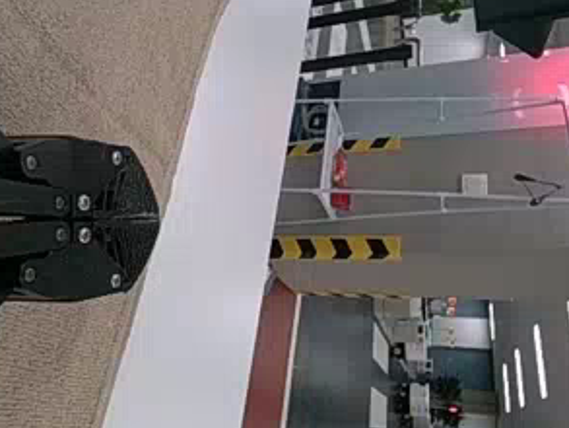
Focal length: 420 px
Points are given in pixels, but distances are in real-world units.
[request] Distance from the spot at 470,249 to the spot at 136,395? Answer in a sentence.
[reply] The distance from the spot at 136,395 to the spot at 470,249 is 1.97 m.
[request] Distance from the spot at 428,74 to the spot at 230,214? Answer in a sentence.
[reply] The distance from the spot at 230,214 to the spot at 428,74 is 2.47 m.
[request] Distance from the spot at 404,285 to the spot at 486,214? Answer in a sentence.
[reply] The distance from the spot at 486,214 to the spot at 404,285 is 0.69 m.
